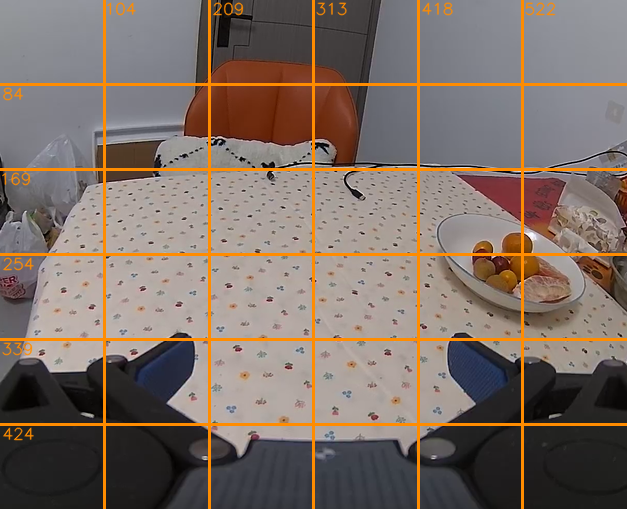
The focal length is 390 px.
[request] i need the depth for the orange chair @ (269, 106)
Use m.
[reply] The orange chair @ (269, 106) sits about 1.037 m away.
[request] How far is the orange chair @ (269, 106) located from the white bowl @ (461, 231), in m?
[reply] I get 0.743 m.
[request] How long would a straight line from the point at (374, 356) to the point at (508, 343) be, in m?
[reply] I'd say 0.146 m.
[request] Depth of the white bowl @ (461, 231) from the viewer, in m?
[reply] Approximately 0.493 m.
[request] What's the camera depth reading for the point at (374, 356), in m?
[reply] Depth: 0.324 m.
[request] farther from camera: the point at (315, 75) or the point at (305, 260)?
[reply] The farther one is the point at (315, 75).
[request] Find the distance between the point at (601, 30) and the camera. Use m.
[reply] Depth: 0.710 m.
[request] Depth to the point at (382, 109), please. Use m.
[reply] Depth: 1.803 m.
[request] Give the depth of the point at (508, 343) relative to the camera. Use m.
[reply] Approximately 0.348 m.
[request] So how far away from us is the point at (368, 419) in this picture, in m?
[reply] The camera is 0.267 m from the point at (368, 419).
